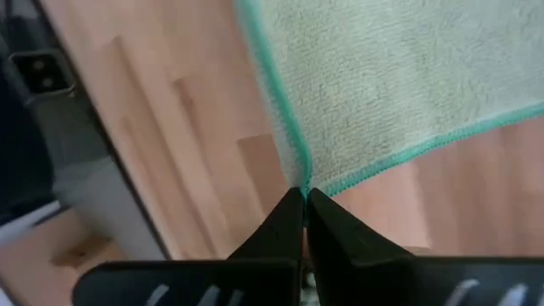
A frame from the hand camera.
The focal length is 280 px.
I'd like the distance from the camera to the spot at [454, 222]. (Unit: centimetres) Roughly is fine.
17
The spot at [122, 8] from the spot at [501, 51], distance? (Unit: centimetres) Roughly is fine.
28
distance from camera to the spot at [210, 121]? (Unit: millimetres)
247
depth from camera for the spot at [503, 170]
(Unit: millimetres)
151
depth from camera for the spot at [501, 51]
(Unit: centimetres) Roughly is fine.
13
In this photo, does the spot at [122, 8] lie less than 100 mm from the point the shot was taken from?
Nope.
